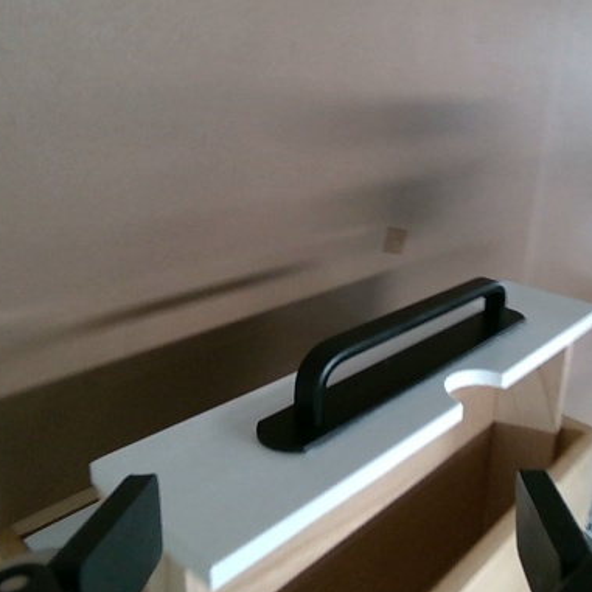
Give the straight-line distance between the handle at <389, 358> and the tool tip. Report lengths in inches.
7
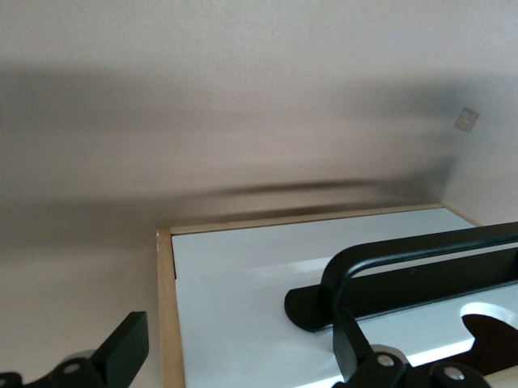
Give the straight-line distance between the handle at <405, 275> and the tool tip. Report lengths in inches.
5
